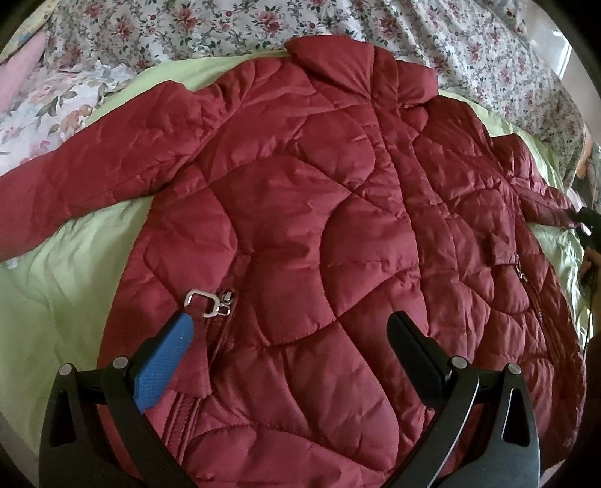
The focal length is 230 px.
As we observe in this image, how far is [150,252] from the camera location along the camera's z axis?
151 millimetres

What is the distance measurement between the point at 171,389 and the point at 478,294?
253 mm

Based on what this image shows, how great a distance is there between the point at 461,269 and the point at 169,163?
0.29 meters

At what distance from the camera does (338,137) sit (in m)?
0.21

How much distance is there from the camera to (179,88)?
21.0 centimetres

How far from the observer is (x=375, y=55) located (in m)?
0.25

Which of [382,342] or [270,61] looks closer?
[382,342]

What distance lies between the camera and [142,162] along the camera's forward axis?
7.37 inches

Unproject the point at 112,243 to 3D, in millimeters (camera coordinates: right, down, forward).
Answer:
(-179, -3, 183)

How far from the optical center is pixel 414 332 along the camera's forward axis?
83 millimetres

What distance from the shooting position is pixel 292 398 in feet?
0.38

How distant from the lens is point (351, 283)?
15.2cm

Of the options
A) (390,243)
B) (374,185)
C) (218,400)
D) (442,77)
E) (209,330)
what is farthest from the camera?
(442,77)

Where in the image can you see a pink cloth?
[18,71]

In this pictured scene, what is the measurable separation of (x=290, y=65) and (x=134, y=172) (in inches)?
9.52

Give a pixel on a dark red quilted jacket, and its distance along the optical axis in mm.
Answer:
[300,195], 177 mm

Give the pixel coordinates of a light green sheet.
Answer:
[56, 285]

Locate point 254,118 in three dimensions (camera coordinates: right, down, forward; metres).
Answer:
(-0.036, -0.131, 0.211)

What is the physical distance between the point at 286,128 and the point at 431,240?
0.17 m

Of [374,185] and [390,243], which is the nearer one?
[390,243]
